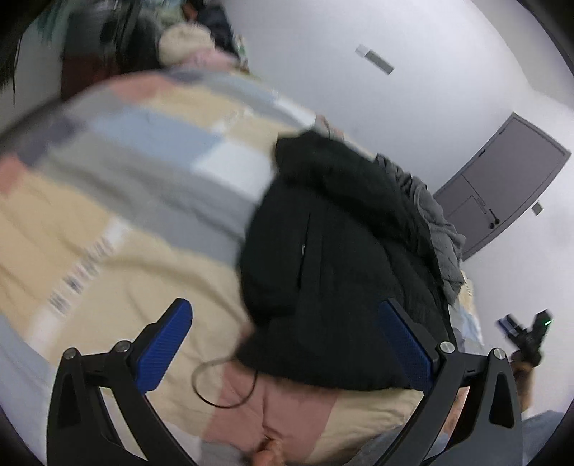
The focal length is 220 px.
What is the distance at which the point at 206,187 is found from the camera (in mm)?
323

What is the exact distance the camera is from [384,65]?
124.1 cm

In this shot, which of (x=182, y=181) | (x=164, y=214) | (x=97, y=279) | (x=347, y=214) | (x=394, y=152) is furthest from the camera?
(x=394, y=152)

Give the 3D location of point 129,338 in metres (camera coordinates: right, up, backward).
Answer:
(-0.159, -0.105, -0.167)

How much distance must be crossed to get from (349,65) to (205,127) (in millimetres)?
1599

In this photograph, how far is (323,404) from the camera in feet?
0.745

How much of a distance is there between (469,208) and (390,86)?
4.139ft

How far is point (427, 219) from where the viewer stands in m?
0.769

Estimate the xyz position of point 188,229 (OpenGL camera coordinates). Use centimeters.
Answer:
(-12.6, 1.0, -27.0)

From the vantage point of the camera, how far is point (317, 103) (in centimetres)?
160.7

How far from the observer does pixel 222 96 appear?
0.561 metres

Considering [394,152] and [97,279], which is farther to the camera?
[394,152]

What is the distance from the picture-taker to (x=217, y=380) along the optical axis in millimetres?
192

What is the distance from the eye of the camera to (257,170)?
42.1cm

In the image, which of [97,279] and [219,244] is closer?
[97,279]

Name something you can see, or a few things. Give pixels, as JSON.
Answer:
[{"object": "thin dark cord", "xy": [222, 407]}]

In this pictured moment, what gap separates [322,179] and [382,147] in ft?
5.750

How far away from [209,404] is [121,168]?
0.338 meters
